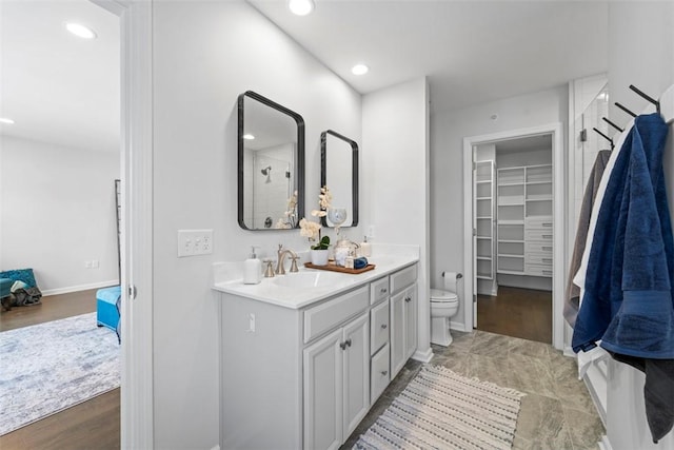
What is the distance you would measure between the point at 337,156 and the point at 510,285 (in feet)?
14.7

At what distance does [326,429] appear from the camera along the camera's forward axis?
4.35 feet

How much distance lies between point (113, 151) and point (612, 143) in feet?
21.5

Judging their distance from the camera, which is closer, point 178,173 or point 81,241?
point 178,173

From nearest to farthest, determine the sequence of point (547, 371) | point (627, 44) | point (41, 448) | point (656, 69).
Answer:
1. point (656, 69)
2. point (627, 44)
3. point (41, 448)
4. point (547, 371)

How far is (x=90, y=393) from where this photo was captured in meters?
1.99

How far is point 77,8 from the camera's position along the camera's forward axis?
165cm

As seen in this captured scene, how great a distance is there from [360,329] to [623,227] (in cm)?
119

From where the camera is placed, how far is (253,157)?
166 cm

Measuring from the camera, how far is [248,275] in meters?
1.49

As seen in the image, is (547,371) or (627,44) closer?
(627,44)

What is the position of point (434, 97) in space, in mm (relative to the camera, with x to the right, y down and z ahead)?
(1011, -1322, 2936)

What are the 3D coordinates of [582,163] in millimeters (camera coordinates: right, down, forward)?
(2086, -518, 2400)

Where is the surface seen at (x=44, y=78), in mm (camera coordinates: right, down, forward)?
(-2562, -1283, 2480)

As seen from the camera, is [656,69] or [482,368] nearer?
[656,69]

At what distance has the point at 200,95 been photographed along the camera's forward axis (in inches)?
55.5

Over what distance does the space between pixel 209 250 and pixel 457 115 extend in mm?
3011

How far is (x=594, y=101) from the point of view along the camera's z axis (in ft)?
6.96

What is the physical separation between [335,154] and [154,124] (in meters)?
1.39

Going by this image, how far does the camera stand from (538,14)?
1.75 metres

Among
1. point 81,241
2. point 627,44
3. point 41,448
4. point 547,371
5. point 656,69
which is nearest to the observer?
point 656,69

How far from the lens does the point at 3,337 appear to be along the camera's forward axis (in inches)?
114

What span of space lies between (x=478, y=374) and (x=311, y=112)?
2.41 m
